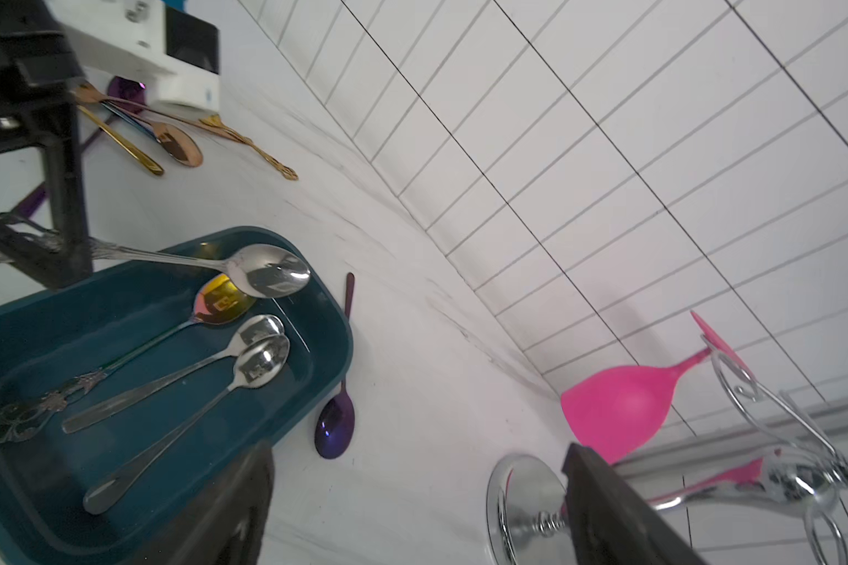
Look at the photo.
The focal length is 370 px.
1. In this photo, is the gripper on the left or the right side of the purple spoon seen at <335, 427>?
Right.
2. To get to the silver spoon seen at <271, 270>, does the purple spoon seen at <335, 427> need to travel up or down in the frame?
Up.
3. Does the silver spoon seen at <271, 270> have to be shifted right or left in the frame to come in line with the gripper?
Right.
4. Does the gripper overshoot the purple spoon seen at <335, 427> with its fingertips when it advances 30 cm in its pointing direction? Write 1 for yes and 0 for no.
1
